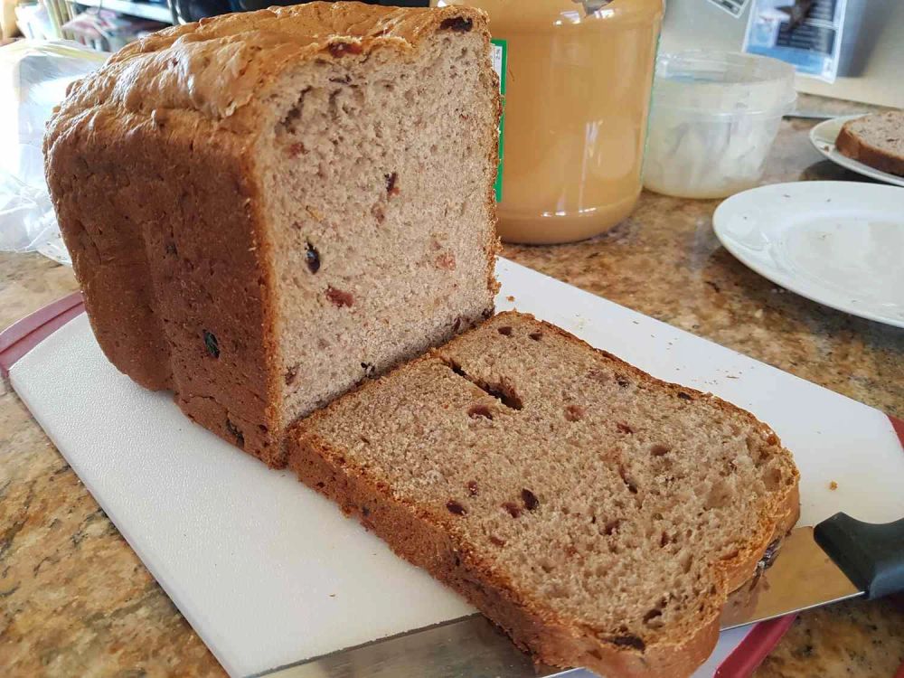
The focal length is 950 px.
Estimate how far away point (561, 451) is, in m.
0.476
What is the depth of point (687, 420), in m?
0.491
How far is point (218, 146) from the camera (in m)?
0.438
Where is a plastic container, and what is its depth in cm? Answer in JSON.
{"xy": [714, 122], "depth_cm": 69.8}
